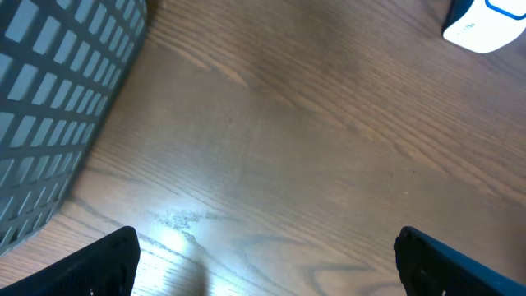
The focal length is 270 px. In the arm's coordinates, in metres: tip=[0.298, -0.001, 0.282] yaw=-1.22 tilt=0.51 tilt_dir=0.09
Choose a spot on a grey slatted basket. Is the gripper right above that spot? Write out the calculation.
Grey slatted basket: pixel (71, 40)
Going straight down, the gripper lands at: (234, 178)
Error right in the picture ≈ -0.139 m
Error up in the picture ≈ 0.123 m
Picture right, in the arm's axes = (cos(yaw), sin(yaw)) = (cos(-1.22), sin(-1.22)) = (0.344, -0.939)
Picture up, in the arm's axes = (-sin(yaw), cos(yaw)) = (0.939, 0.344)
Move = error right × picture right + error up × picture up = -0.139 × (0.344, -0.939) + 0.123 × (0.939, 0.344) = (0.068, 0.173) m
New position = tip + move = (0.298, -0.001) + (0.068, 0.173) = (0.366, 0.172) m
Distance to move = √(0.068² + 0.173²) = 0.186 m
Lined up (within 0.02 m)? 0.186 ≥ 0.02, so no
